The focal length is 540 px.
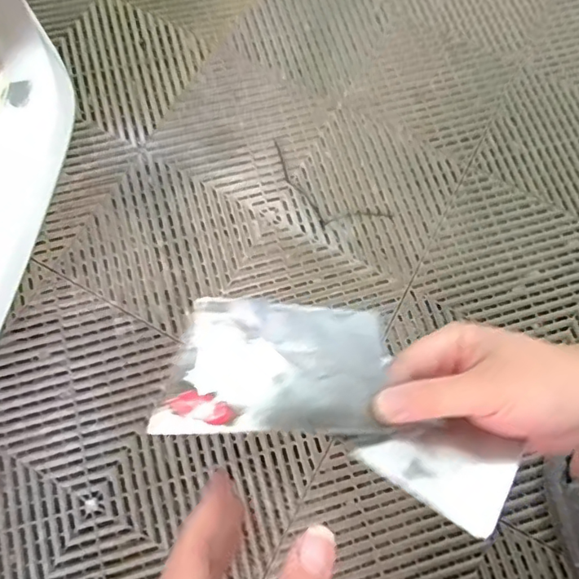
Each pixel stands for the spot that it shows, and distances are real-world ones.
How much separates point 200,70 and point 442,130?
35.7 cm

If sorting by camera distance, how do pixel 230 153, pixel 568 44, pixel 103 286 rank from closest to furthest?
pixel 103 286
pixel 230 153
pixel 568 44

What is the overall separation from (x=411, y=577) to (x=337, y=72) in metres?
0.67

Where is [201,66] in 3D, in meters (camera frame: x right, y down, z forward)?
(-0.127, -0.320, 0.778)

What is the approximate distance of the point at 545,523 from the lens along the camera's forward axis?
610 millimetres

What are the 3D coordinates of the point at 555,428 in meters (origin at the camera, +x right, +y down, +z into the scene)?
(0.151, 0.079, 0.307)

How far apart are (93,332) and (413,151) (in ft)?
1.59

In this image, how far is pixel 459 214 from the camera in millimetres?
732

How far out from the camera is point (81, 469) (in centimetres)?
61.1

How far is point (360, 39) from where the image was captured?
0.82m

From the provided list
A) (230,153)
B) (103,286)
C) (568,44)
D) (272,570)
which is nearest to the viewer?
(272,570)

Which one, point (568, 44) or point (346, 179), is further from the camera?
point (568, 44)

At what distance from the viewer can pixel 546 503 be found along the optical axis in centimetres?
60.9

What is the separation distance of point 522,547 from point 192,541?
48.3 cm

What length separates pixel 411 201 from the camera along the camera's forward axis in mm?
736

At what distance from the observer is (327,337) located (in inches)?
12.72

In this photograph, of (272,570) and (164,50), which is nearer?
(272,570)

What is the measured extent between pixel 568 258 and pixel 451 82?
0.31 meters

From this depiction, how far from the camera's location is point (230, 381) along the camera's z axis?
0.29m

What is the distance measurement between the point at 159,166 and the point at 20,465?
0.40 m

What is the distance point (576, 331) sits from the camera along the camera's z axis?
69.0cm

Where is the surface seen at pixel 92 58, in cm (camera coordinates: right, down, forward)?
(-28.2, -33.1, 77.6)

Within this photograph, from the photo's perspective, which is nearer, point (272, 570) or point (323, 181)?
point (272, 570)
